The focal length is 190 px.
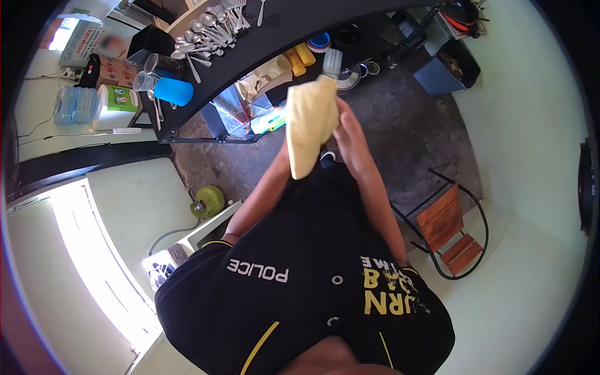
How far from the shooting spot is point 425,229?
3.598 ft

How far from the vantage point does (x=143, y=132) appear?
1079mm

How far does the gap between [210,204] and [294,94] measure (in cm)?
133.6

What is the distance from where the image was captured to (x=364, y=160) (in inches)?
13.06

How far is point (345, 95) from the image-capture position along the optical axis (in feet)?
4.41

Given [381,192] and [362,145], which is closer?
[362,145]

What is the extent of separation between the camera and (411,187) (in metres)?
1.45

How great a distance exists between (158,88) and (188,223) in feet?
3.88

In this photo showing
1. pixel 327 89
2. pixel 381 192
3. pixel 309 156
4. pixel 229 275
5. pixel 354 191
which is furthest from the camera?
pixel 354 191

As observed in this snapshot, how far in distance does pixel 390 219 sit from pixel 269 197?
25.8 cm

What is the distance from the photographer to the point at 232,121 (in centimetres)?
88.4

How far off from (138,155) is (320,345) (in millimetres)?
1860

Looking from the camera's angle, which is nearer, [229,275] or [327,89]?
[229,275]

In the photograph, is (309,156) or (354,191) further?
(354,191)

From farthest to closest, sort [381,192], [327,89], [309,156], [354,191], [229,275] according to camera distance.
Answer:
[354,191]
[381,192]
[309,156]
[327,89]
[229,275]

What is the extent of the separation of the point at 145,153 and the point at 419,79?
2543 millimetres

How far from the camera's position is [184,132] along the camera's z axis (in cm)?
149.2

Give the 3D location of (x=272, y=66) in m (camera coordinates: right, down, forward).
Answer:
(-0.127, -0.541, 0.738)

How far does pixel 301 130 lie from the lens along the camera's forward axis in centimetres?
29.7

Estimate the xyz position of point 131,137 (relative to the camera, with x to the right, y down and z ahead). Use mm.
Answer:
(-1372, -402, 1063)

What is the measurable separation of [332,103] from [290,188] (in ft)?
0.79

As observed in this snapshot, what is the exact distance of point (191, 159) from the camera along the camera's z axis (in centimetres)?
161.4

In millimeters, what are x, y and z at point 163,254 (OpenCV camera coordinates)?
(-735, 364, 791)
